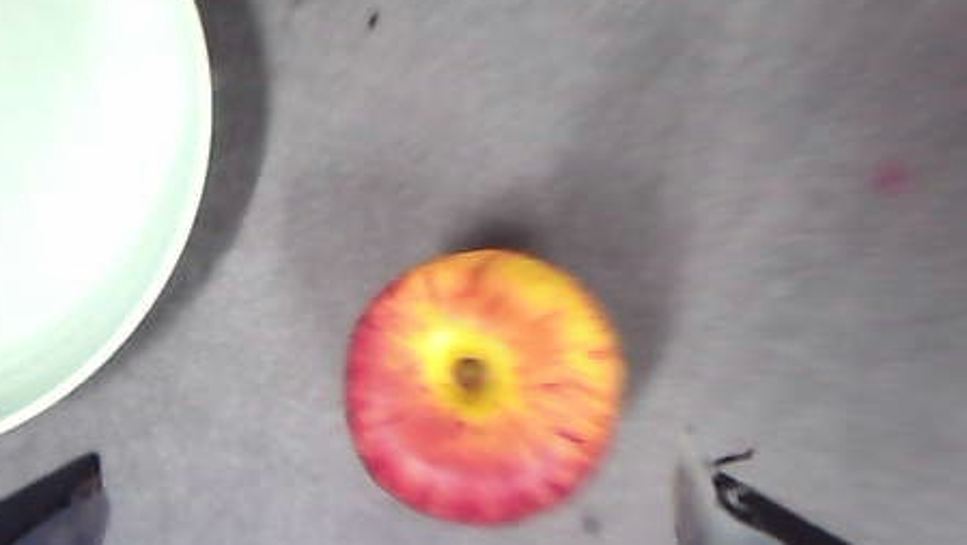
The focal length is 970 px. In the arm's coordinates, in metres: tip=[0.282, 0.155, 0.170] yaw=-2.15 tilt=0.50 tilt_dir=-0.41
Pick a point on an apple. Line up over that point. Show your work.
Apple: at (483, 360)
Going straight down, the gripper lands at: (431, 452)
Gap right in the picture: about 0.013 m
Gap up in the picture: about 0.023 m
Picture right, in the arm's axes = (cos(yaw), sin(yaw)) = (cos(-2.15), sin(-2.15)) = (-0.547, -0.837)
Picture up, in the arm's axes = (-sin(yaw), cos(yaw)) = (0.837, -0.547)
Move = gap right * picture right + gap up * picture up = 0.013 * (-0.547, -0.837) + 0.023 * (0.837, -0.547) = (0.012, -0.023) m
Target = tip + move = (0.282, 0.155) + (0.012, -0.023) = (0.294, 0.132) m
Distance to move = sqrt(0.012^2 + (-0.023)^2) = 0.026 m
Lined up already (within 0.02 m)? 0.026 >= 0.02, so no
